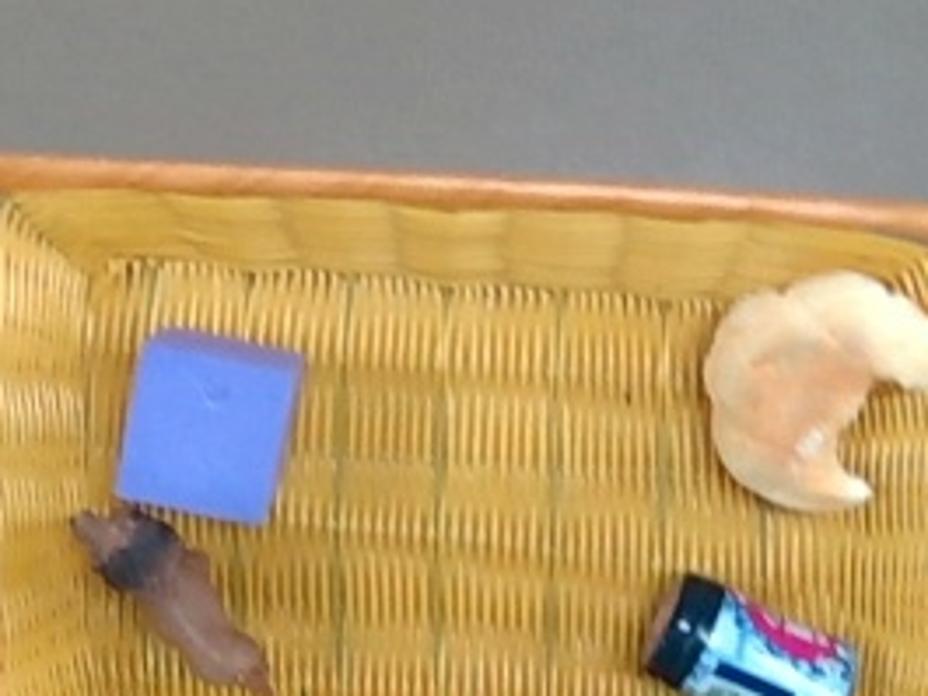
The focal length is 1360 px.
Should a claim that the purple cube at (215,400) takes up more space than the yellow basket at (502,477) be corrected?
yes
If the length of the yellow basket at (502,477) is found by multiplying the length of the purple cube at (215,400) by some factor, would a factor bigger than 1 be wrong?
no
